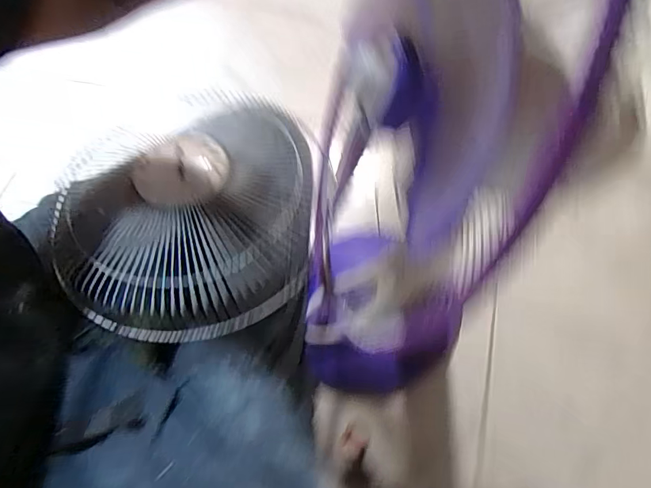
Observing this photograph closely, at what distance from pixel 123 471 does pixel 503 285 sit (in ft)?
1.728

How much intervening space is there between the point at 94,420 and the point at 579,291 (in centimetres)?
62.4

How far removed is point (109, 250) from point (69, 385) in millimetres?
141

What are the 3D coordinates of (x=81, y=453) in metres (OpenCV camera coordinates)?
(-0.232, 0.199, 0.413)

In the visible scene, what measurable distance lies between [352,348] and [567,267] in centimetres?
32.8

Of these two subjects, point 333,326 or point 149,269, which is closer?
point 149,269

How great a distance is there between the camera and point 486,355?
2.087ft

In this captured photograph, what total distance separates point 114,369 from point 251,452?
168 mm

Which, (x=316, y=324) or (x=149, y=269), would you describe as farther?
(x=316, y=324)

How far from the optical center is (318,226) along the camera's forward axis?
61.5 centimetres

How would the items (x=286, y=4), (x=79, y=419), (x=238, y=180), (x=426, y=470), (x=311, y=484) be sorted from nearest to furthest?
(x=311, y=484) < (x=79, y=419) < (x=238, y=180) < (x=426, y=470) < (x=286, y=4)

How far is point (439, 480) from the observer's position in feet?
1.958

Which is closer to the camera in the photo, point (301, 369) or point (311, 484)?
point (311, 484)

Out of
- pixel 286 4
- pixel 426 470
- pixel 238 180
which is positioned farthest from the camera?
pixel 286 4

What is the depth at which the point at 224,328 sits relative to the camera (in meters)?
0.459

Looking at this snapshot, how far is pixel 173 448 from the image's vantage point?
402 mm

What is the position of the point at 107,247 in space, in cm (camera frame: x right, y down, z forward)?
(-23.1, 0.3, 46.1)

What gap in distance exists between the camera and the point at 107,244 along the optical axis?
461mm

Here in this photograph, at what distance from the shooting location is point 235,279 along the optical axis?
44.8cm

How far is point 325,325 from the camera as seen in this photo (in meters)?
0.623

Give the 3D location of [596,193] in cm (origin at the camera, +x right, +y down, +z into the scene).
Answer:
(38.3, -7.1, 61.5)

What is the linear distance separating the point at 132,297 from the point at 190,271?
2.65 inches

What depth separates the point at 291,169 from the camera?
1.806 feet
